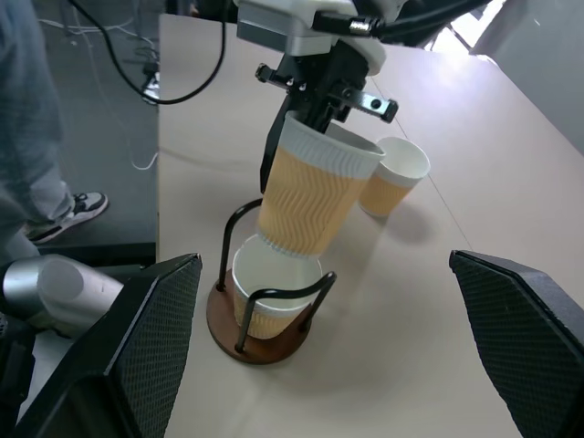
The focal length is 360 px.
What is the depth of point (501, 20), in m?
1.01
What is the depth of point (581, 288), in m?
0.49
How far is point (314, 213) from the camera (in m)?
0.24
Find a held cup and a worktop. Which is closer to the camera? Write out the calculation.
Held cup: pixel (315, 186), depth: about 22.3 cm
Worktop: pixel (475, 192), depth: about 55.6 cm
Depths: 22.3 < 55.6
Closer: held cup
